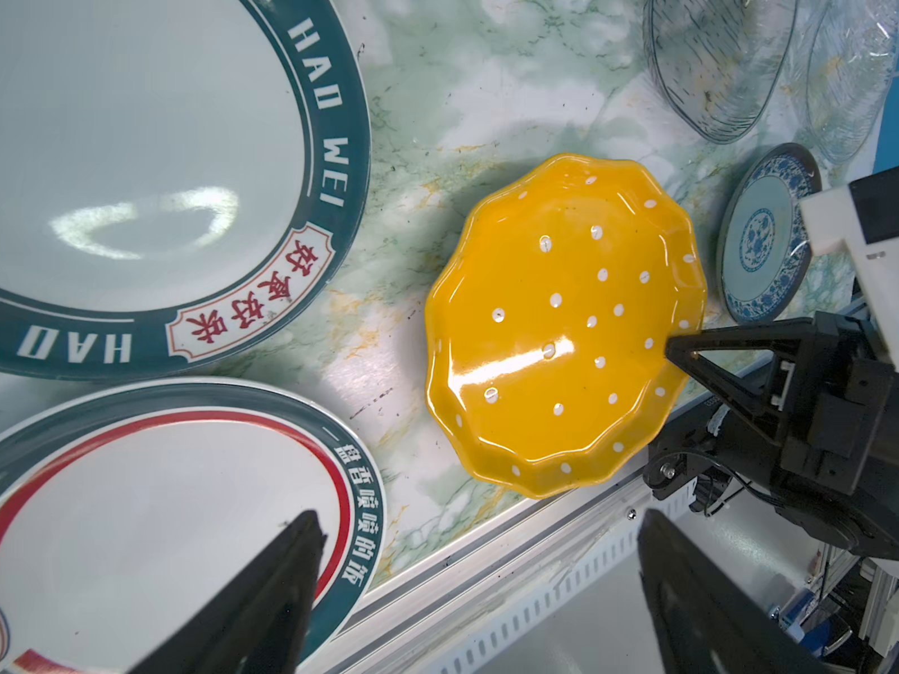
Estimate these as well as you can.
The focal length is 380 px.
1. I'm trying to aim at the lettered dark-rimmed plate seen at (142, 144) — tell me the sideways and up/down shift. Report lengths in centimeters. A rough figure will do.
left by 13 cm, then up by 8 cm
2. The yellow scalloped plate seen at (565, 291): nearer than 10 cm to the end effector's fingertips?
no
3. Moving forward 4 cm along where it's aimed, does the hand stay short of the lettered dark-rimmed plate seen at (142, 144)?
yes
